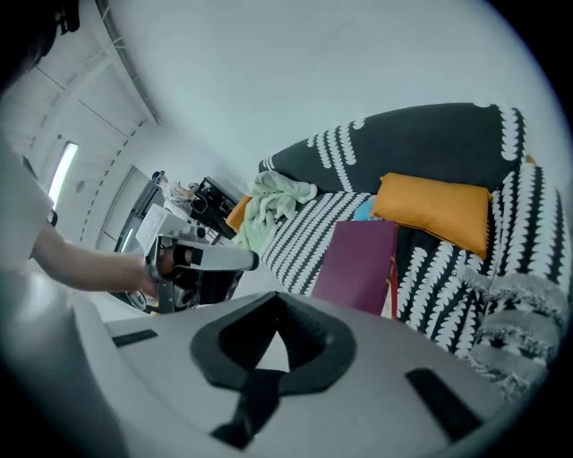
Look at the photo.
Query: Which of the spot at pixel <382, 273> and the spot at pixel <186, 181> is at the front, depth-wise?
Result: the spot at pixel <382, 273>
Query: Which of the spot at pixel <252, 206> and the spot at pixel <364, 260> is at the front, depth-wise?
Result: the spot at pixel <364, 260>
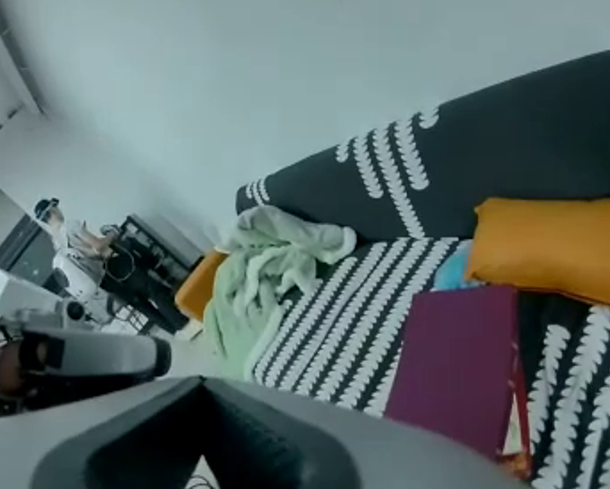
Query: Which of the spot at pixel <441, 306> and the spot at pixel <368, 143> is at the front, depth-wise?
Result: the spot at pixel <441, 306>
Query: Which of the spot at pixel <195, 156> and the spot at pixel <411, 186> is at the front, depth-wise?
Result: the spot at pixel <411, 186>
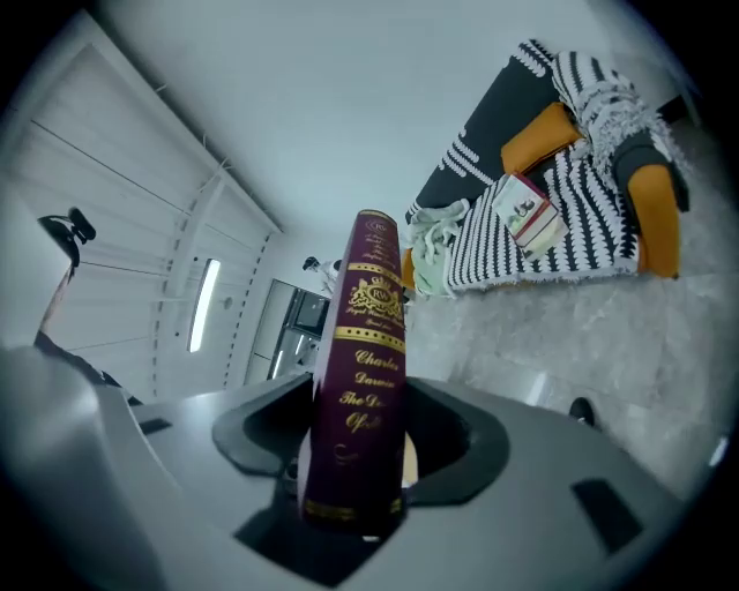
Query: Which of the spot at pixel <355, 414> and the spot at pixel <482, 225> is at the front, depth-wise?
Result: the spot at pixel <355, 414>
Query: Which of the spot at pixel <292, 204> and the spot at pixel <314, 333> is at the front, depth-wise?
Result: the spot at pixel <292, 204>
